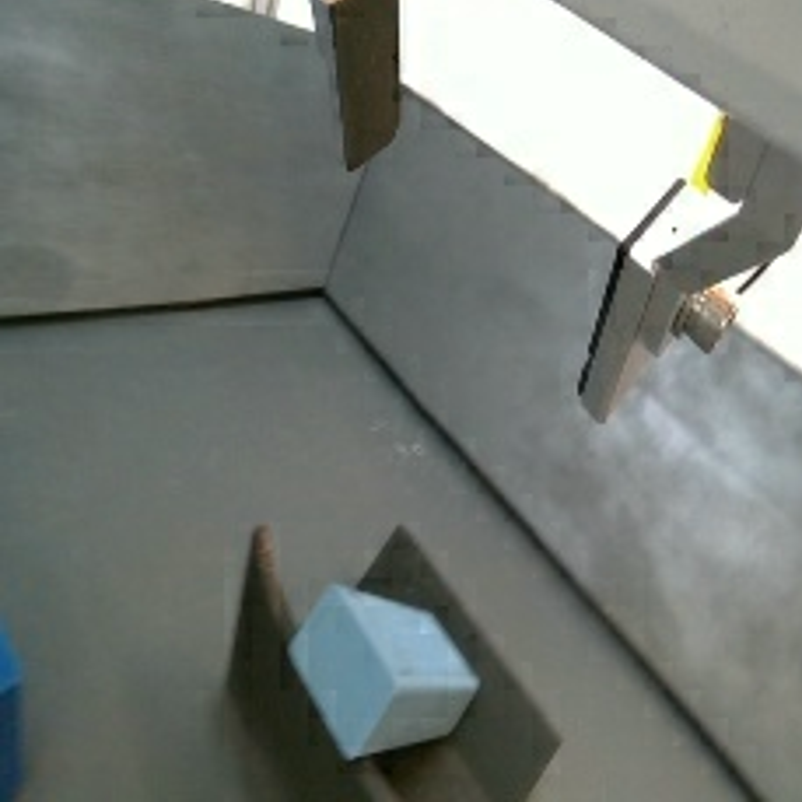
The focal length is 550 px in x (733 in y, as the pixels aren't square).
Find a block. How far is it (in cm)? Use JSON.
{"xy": [379, 677], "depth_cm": 19.1}
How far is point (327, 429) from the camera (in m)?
0.416
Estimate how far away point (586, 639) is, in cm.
36.4
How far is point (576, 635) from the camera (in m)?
0.362
